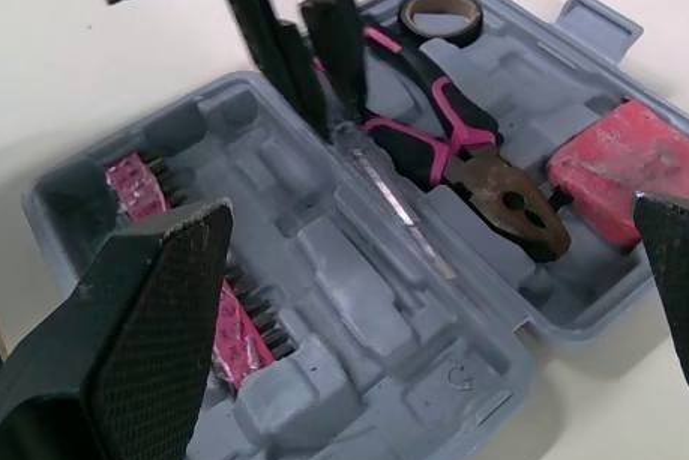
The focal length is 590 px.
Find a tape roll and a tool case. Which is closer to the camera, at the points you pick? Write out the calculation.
Tape roll: at (431, 15), depth ~ 31.7 cm
Tool case: at (401, 310), depth ~ 21.6 cm
Depths: 21.6 < 31.7
Answer: tool case
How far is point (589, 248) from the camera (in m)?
0.225
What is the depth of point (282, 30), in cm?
20.7
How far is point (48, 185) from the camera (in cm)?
25.9
